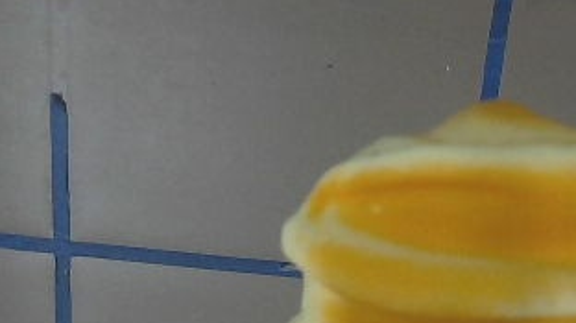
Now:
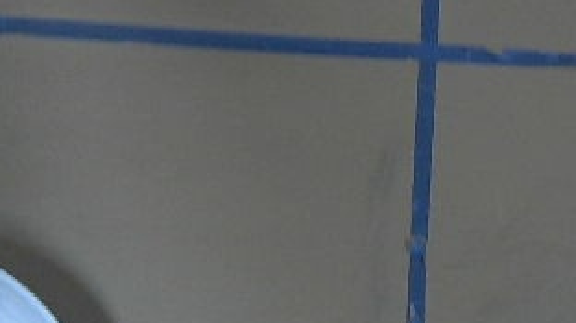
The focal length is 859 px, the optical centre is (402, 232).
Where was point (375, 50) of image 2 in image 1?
out of view
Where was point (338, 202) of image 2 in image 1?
out of view
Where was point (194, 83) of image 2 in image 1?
out of view
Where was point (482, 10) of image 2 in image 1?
out of view
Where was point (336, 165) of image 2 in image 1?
out of view
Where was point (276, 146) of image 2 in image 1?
out of view
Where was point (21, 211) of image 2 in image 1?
out of view
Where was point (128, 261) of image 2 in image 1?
out of view
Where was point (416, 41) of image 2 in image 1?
out of view
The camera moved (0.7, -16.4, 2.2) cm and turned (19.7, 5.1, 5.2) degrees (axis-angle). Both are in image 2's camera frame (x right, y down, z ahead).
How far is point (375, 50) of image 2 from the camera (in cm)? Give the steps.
Same point in image 1: out of view, so can't triangulate
Depth by eye ≈ 47.2 cm
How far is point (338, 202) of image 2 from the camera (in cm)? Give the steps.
Same point in image 1: out of view, so can't triangulate
Depth by eye ≈ 47.3 cm
